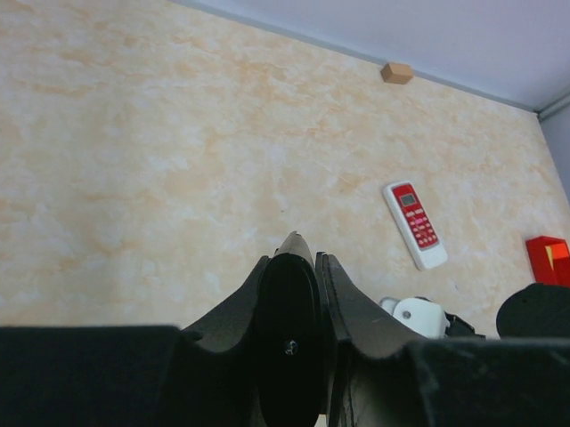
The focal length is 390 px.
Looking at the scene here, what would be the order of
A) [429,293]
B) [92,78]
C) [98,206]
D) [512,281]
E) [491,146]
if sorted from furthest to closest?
1. [491,146]
2. [512,281]
3. [429,293]
4. [92,78]
5. [98,206]

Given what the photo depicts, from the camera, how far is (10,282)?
1.143ft

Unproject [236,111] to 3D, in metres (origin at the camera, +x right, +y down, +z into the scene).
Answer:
(-0.064, -0.136, 0.516)

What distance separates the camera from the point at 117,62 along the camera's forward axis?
473 mm

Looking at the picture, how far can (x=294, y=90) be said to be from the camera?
0.574 meters

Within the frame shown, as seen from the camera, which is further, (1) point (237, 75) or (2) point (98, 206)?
(1) point (237, 75)

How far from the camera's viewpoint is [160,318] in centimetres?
38.5

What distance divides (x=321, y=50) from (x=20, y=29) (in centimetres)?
41.3

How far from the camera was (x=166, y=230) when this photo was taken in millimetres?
420

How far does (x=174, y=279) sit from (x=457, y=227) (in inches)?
17.35

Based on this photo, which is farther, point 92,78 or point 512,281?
point 512,281

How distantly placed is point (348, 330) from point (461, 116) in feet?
2.476

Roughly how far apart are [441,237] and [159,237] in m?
0.408

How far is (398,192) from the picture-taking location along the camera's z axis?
55.7cm

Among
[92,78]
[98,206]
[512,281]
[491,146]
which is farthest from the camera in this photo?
[491,146]

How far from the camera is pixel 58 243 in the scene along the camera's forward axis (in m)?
0.375

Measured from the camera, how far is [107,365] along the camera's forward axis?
1.39 inches

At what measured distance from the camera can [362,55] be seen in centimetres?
67.1

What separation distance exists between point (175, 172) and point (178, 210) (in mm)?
47

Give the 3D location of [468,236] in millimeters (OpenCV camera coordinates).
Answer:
(296, 37, 606)

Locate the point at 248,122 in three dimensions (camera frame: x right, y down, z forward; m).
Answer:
(-0.048, -0.122, 0.517)

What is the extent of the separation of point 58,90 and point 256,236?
27.3 cm

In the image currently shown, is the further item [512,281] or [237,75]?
[512,281]
